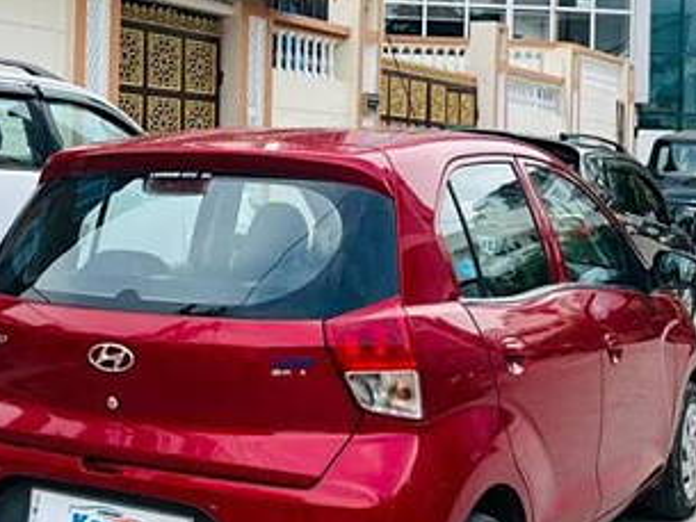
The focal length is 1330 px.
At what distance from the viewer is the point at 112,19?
1131 cm

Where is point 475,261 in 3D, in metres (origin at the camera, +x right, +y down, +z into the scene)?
(0.36, 0.00, 3.83)

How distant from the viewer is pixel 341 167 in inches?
140

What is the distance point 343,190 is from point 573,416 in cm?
118

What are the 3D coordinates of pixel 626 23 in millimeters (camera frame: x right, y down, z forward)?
(5653, -4832, 27495)

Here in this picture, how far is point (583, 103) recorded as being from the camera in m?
22.0

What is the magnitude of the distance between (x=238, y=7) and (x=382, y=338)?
1019 centimetres

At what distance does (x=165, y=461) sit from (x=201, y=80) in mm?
9899

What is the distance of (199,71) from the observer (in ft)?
42.2

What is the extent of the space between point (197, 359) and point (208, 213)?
0.46m

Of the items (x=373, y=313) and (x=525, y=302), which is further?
(x=525, y=302)

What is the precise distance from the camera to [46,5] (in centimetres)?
1056

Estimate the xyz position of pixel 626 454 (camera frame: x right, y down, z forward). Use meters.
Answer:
(0.98, 0.68, 4.76)

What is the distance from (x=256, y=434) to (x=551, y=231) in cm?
157

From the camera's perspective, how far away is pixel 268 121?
44.7 feet

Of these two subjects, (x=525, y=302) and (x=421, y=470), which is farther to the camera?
(x=525, y=302)

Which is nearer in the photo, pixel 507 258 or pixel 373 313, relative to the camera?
pixel 373 313

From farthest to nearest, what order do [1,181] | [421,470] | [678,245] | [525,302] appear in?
[678,245], [1,181], [525,302], [421,470]

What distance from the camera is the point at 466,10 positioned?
2707 centimetres

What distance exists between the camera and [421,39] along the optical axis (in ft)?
64.0

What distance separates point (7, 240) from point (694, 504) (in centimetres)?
337

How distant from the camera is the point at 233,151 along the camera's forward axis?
3.63 meters

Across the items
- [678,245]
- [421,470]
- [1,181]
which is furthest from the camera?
[678,245]
